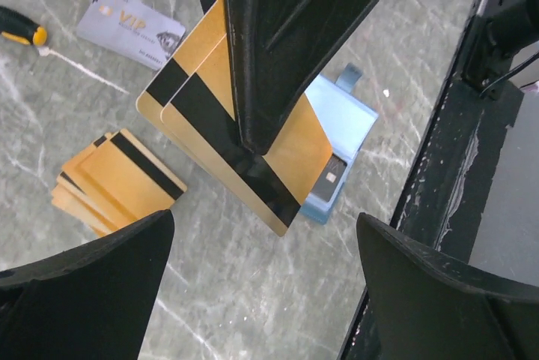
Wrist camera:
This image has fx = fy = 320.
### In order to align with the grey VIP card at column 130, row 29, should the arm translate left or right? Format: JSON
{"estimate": "left"}

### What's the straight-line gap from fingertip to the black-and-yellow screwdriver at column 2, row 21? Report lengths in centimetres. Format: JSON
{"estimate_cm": 31.4}

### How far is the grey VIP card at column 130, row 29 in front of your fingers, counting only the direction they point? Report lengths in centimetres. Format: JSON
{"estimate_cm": 24.6}

